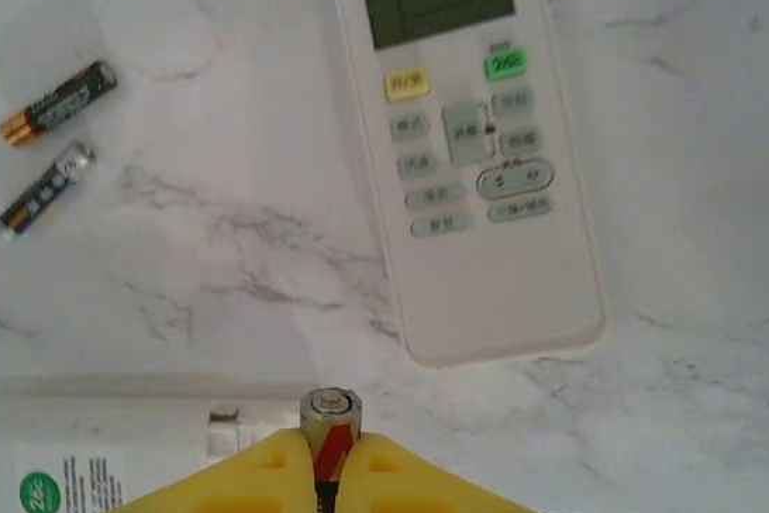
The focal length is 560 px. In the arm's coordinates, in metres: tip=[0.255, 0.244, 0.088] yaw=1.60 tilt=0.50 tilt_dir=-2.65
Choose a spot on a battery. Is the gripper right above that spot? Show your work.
Battery: pixel (96, 79)
Where the gripper would land: (388, 375)
Error right in the picture ≈ -0.094 m
Error up in the picture ≈ 0.093 m
Picture right, in the arm's axes = (cos(yaw), sin(yaw)) = (cos(1.60), sin(1.60)) = (-0.029, 1.000)
Picture up, in the arm's axes = (-sin(yaw), cos(yaw)) = (-1.000, -0.029)
Move = error right × picture right + error up × picture up = -0.094 × (-0.029, 1.000) + 0.093 × (-1.000, -0.029) = (-0.090, -0.097) m
Target = tip + move = (0.255, 0.244) + (-0.090, -0.097) = (0.165, 0.147) m
Distance to move = √((-0.090)² + (-0.097)²) = 0.132 m
Lined up (within 0.02 m)? 0.132 ≥ 0.02, so no
